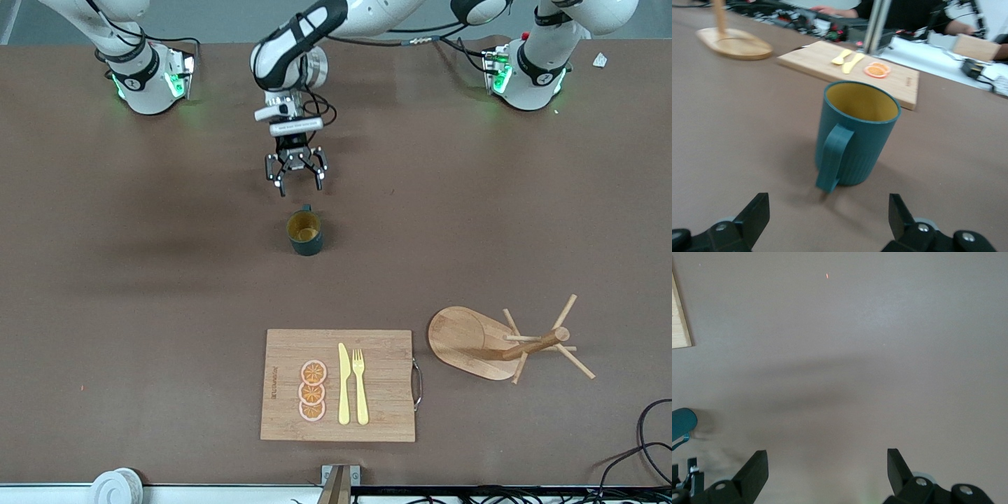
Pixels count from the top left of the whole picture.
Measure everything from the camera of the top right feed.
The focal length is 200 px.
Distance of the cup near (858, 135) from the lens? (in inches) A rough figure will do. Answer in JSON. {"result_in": 7}
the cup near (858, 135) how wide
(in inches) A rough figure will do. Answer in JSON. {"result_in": 3}
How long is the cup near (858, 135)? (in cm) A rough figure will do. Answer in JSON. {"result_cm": 12}
